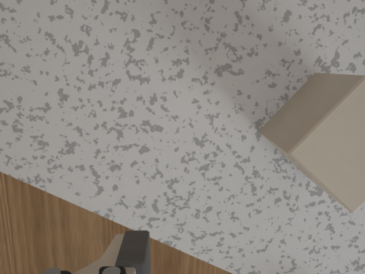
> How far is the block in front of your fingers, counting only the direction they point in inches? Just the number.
2.6
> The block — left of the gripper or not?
nope
